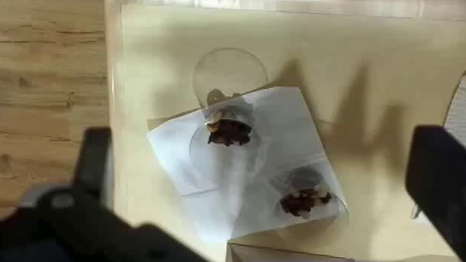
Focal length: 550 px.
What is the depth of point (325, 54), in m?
0.643
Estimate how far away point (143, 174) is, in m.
0.753
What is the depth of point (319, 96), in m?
0.664
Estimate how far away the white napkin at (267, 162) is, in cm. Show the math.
True span ≈ 20.1 cm
Edge pixels: (180, 194), (321, 143)
Apparent span = √((321 − 180)² + (194 − 143)²) = 150 px
Distance from the camera = focal length × true span ÷ apparent span = 550 × 20.1 ÷ 150 = 73.7 cm
